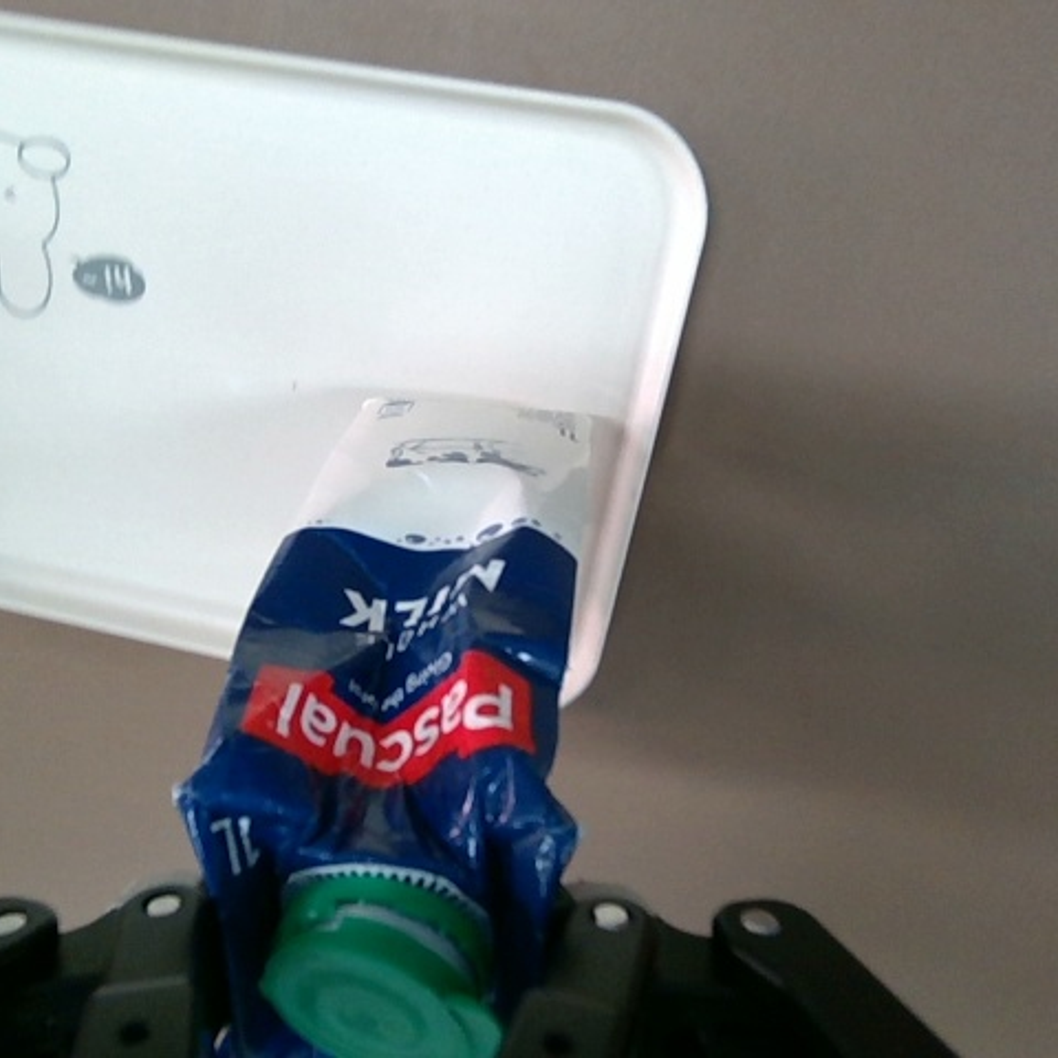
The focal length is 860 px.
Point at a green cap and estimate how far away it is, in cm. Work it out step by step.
Location: (380, 968)
Edges: (267, 966), (488, 966)
Span in the image = 488 - 267 = 221 px
Real span: about 2.8 cm
Depth = focal length * real span / span in the image = 860 * 2.8 / 221 = 10.9 cm
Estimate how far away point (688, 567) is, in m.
0.314
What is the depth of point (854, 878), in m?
0.353
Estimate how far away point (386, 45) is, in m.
0.266
